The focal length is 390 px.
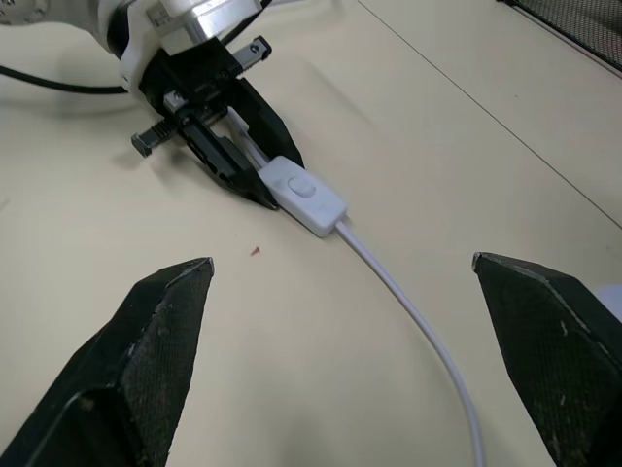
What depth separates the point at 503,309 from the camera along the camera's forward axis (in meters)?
0.09

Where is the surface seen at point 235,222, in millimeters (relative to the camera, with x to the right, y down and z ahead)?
(-42, -7, 232)

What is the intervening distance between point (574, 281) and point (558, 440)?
30 millimetres

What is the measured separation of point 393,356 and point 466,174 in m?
0.15

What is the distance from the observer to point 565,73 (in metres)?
0.36

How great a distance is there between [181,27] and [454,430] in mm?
227

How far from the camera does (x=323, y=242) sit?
0.755ft

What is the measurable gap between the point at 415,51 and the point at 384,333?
0.28 meters

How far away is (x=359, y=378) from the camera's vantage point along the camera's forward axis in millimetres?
186

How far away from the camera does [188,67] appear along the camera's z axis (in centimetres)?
21.7

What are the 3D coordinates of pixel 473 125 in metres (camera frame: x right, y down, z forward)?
(0.135, -0.087, 0.306)

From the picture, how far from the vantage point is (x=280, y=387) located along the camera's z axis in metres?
0.18

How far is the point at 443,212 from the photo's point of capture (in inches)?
9.89

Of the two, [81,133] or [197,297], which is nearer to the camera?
[197,297]

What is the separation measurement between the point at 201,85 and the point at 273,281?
12.0 cm

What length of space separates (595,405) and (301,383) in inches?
5.41

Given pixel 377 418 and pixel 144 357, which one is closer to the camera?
pixel 144 357

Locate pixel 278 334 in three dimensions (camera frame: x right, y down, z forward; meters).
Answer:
(-0.014, 0.051, 0.195)

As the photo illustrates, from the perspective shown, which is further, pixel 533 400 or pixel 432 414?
pixel 432 414

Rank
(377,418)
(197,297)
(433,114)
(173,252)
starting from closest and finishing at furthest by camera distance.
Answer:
(197,297) < (377,418) < (173,252) < (433,114)

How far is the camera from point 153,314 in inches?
2.67

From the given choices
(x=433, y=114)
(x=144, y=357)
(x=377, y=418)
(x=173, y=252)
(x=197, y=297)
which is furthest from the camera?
(x=433, y=114)

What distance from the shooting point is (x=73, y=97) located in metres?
0.27
